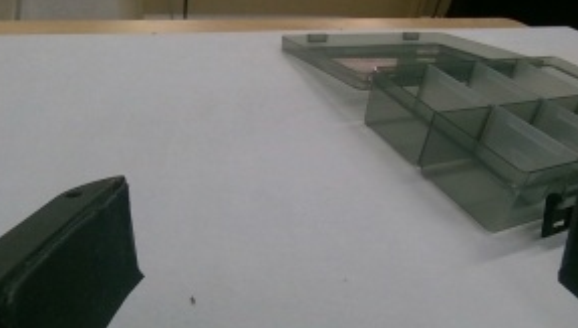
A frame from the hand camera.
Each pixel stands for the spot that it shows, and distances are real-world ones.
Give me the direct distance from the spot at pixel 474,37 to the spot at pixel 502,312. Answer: About 17.0 inches
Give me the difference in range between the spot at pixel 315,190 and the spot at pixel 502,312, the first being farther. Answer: About 2.2 inches
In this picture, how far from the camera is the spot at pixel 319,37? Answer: About 17.0 inches
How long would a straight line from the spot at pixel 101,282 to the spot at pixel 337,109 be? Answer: About 10.4 inches
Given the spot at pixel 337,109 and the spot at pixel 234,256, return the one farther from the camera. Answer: The spot at pixel 337,109
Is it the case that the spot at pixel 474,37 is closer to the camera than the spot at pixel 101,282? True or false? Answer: False
